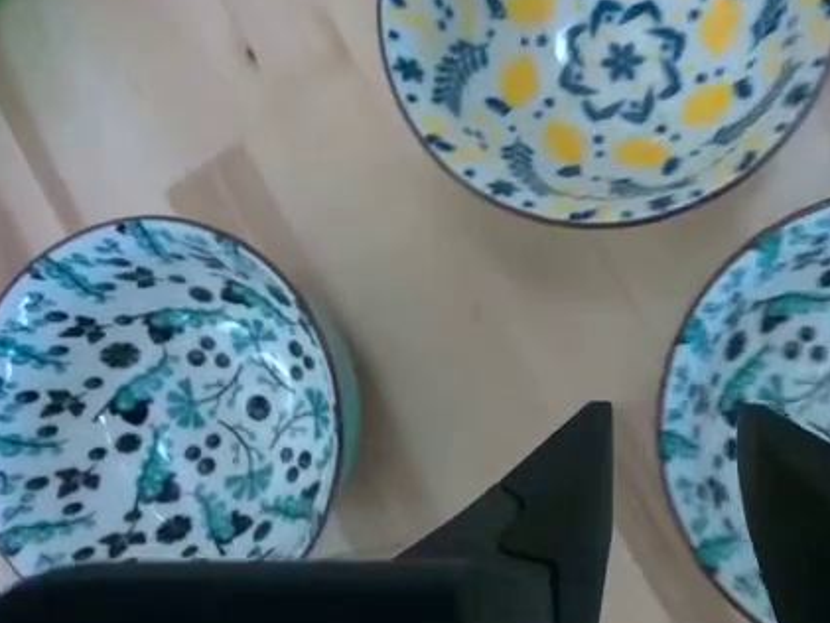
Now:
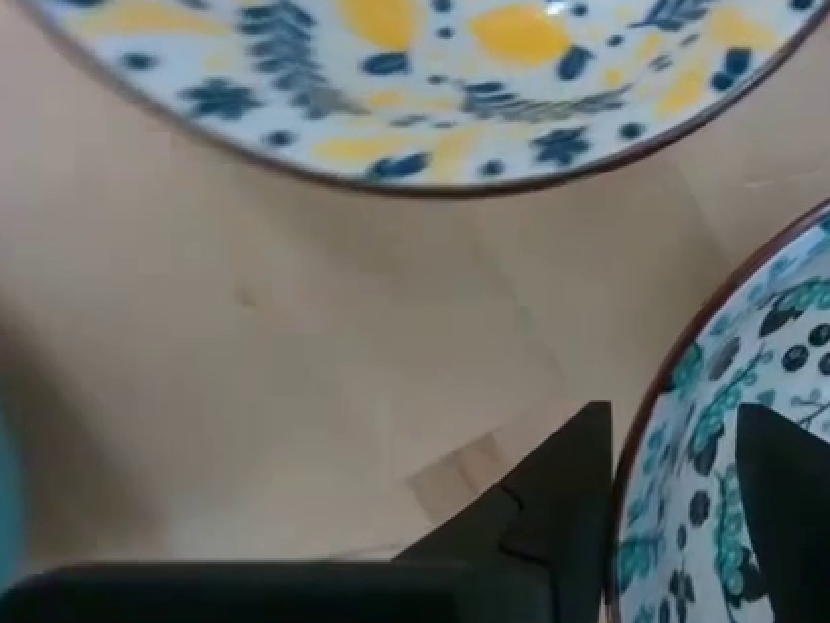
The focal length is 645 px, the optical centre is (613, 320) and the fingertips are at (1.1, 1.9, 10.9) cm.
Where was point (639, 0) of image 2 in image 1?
[708, 131]
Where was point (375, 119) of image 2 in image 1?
[567, 196]
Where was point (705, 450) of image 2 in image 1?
[733, 410]
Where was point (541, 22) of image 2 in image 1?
[652, 145]
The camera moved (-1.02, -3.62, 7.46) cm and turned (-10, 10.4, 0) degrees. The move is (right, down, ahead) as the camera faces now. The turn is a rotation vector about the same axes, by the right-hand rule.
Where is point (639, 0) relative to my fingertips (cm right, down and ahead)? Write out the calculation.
Match in image 1: (708, 131)
Lens distortion: small
Corrected for the turn = (708, 131) rotated by (10, -10.4, 0) degrees = (592, 3)
Parallax in x = 592 - 639 = -47 px
Pixels from centre = 592 - 613 = -21 px
Depth = (focal length * move right - pixels from centre * move ahead) / parallax = (645 * (-1.02) - (-21) * 7.46) / (-47) = (-657.9 - (-156.66)) / (-47) = -501.24 / (-47) = 10.7 cm
Right of the camera = (x - centre x) * depth / focal length = (639 - 613) * 10.7 / 645 = 0.4 cm
Down from the camera = (y - centre y) * depth / focal length = (0 - 320) * 10.7 / 645 = -5.3 cm
Offset = (right, down, depth) - fingertips = (0.4, -5.3, 10.7) - (1.1, 1.9, 10.9) = (-0.7, -7.2, -0.2) cm
Would the fingertips close on that exact spot? no
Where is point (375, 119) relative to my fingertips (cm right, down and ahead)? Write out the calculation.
Match in image 1: (567, 196)
Lens distortion: small
Corrected for the turn = (567, 196) rotated by (10, -10.4, 0) degrees = (440, 68)
Parallax in x = 440 - 375 = 65 px
Pixels from centre = 440 - 613 = -173 px
Depth = (focal length * move right - pixels from centre * move ahead) / parallax = (645 * (-1.02) - (-173) * 7.46) / 65 = (-657.9 - (-1290.58)) / 65 = 632.68 / 65 = 9.7 cm
Right of the camera = (x - centre x) * depth / focal length = (375 - 613) * 9.7 / 645 = -3.6 cm
Down from the camera = (y - centre y) * depth / focal length = (119 - 320) * 9.7 / 645 = -3.0 cm
Offset = (right, down, depth) - fingertips = (-3.6, -3.0, 9.7) - (1.1, 1.9, 10.9) = (-4.7, -4.9, -1.2) cm
Would the fingertips close on that exact spot? no
